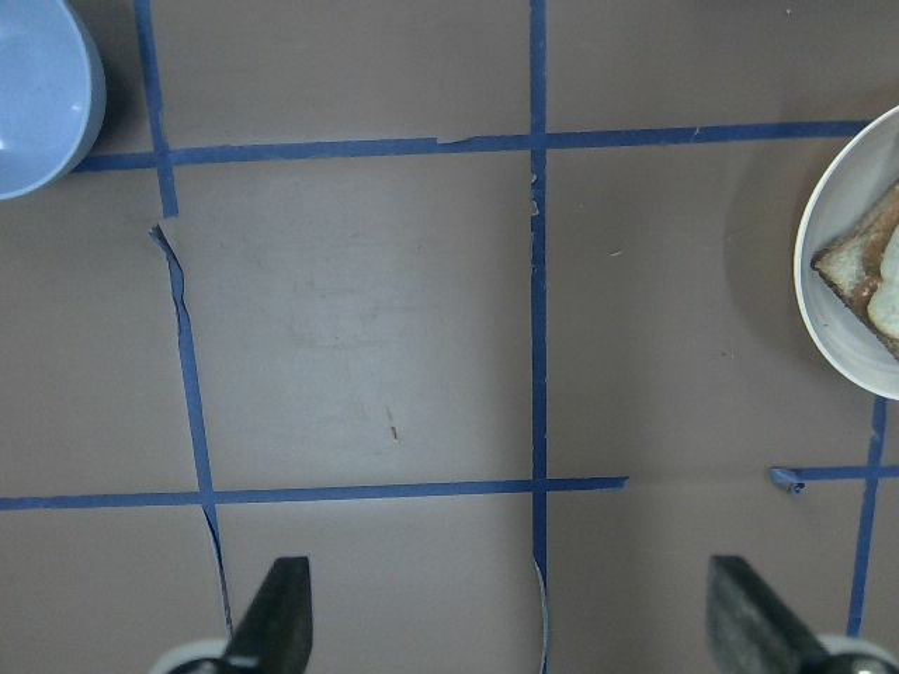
Query: How far do I shift left or right to line up with the bread? Give it in centimetres.
Result: right: 24.4
Query: In its own camera frame, must the tool tip rise or drop to point straight at the bread?
Result: up
Query: How far past the fingertips, in the pointing direction, is the bread? Give it in centimetres.
Result: 26.4
